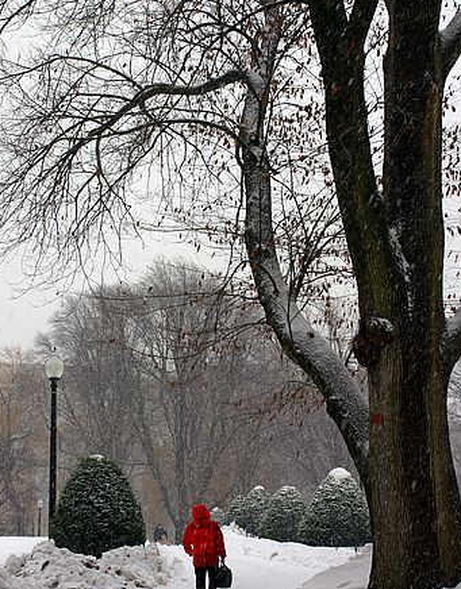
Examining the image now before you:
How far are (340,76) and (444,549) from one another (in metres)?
4.41

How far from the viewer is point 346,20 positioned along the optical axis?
7.86m

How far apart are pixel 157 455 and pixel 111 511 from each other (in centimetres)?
2827

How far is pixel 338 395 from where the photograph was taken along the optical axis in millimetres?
9121

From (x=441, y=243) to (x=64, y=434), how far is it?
1490 inches

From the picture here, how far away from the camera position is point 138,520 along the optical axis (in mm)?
15134

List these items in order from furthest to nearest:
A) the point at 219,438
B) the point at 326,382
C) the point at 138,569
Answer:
1. the point at 219,438
2. the point at 138,569
3. the point at 326,382

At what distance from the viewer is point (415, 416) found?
772 cm

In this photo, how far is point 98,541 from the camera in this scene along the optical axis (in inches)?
566

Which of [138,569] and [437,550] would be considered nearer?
[437,550]

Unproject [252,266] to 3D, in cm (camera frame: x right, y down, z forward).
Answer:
(26, -33, 1019)

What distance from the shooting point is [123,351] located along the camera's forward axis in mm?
39327

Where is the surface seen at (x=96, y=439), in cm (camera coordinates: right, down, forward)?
(-648, 705, 4084)

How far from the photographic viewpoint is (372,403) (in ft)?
26.2

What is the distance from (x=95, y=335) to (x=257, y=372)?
9541mm

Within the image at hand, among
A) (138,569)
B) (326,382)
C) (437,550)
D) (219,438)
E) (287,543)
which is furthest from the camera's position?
(219,438)

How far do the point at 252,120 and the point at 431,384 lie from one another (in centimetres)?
495

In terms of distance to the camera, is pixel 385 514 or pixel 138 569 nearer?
pixel 385 514

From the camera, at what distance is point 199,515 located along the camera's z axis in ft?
36.3

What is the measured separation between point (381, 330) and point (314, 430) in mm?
32159

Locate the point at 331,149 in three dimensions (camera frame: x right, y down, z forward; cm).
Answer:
(95, -135, 785)

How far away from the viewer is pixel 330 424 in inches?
1474

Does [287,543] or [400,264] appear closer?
[400,264]
